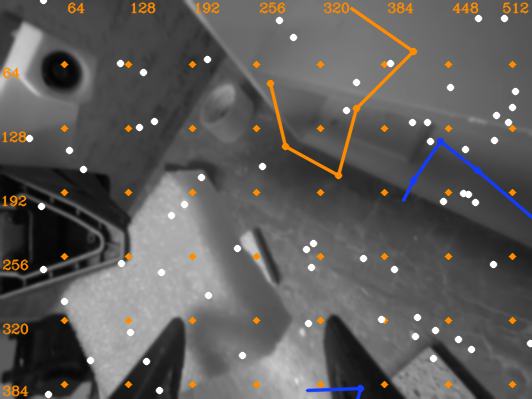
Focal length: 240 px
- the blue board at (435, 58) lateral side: right
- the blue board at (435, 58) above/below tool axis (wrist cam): up 9.0 cm
